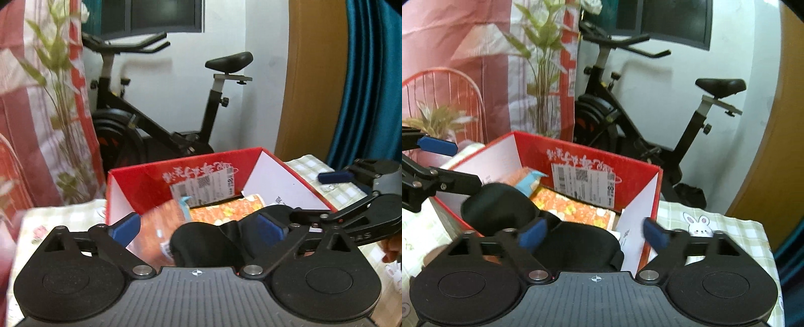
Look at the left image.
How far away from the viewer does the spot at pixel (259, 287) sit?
2 inches
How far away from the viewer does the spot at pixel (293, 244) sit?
3 inches
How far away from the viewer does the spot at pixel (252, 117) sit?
44 inches
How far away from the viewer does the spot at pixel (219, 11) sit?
35 inches
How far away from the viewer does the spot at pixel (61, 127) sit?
22 inches
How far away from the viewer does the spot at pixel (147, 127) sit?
39 inches
